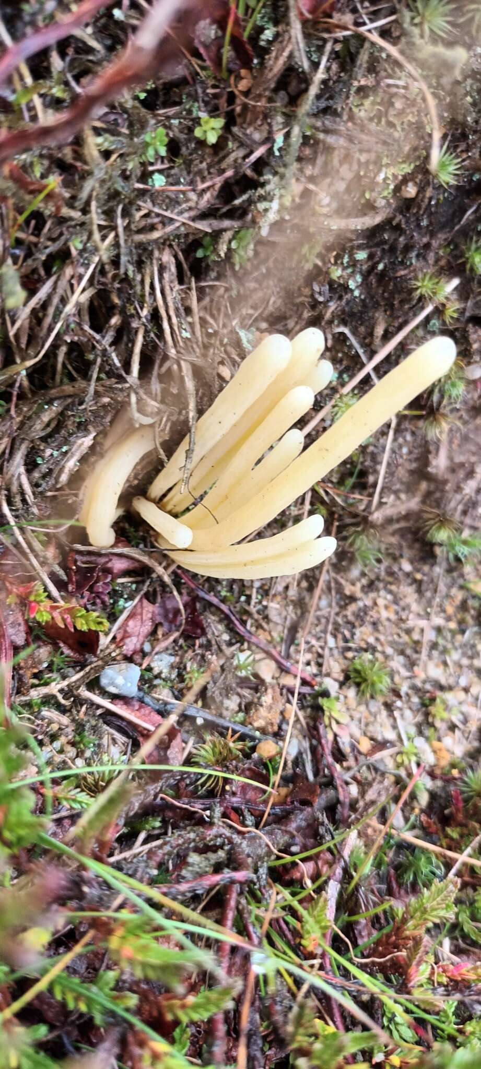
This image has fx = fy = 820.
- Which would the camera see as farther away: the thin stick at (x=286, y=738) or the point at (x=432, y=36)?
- the thin stick at (x=286, y=738)
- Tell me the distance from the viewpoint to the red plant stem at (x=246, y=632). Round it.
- 15 centimeters
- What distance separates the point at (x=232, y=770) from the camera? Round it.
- 13 centimeters
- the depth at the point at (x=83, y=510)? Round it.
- 13 centimeters
